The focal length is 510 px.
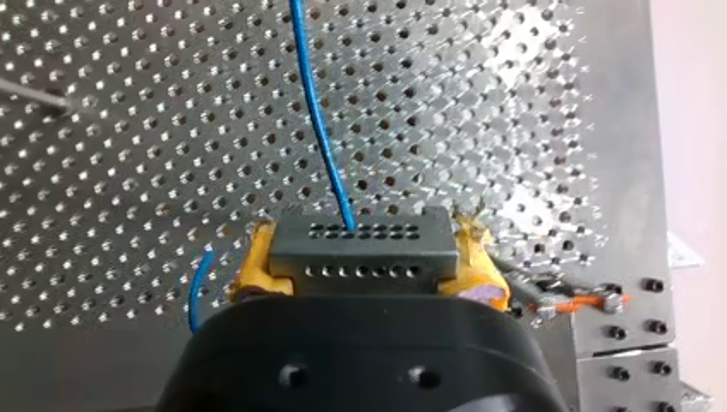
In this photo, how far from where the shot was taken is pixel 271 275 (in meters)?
0.118

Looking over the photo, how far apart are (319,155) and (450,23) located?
0.129 meters

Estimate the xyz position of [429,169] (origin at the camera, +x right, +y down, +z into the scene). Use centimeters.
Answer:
(4.8, -3.0, 36.2)

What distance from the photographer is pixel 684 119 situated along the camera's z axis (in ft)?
1.211

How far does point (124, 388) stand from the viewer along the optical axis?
0.368 meters

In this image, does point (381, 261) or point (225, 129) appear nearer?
point (381, 261)

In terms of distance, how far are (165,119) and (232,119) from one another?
1.82 inches

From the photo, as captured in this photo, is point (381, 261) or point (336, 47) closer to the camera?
point (381, 261)

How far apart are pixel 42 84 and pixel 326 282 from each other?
0.337 meters

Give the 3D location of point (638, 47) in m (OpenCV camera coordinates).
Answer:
(0.193, -0.115, 0.359)

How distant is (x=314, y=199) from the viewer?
0.362m

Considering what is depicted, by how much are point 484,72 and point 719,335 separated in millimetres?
276

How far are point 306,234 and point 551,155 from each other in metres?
0.286

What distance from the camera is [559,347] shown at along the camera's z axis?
0.364 m

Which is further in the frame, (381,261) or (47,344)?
(47,344)

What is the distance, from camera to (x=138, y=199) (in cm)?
36.1

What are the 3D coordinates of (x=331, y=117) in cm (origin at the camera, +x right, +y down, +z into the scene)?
(-2.1, -6.6, 36.0)

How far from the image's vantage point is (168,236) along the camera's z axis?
36.5cm

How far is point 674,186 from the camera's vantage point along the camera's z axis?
0.373 m

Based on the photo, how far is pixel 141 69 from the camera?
0.358 metres

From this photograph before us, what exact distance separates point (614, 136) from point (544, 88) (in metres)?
0.060
